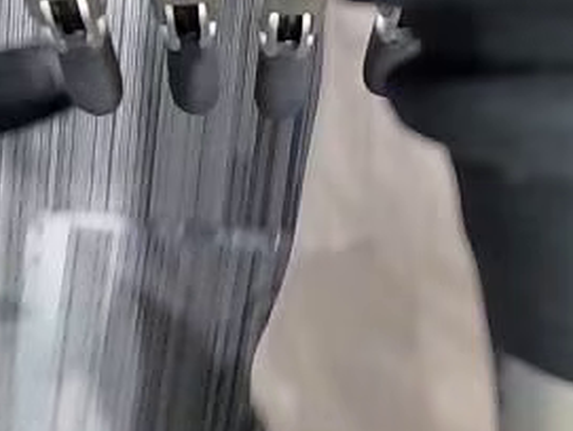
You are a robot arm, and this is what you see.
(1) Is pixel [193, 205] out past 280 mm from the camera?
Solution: yes
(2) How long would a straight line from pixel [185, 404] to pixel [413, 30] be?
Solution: 661 mm
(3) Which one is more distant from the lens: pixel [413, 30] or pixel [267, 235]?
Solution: pixel [267, 235]
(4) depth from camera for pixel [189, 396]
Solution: 675 mm
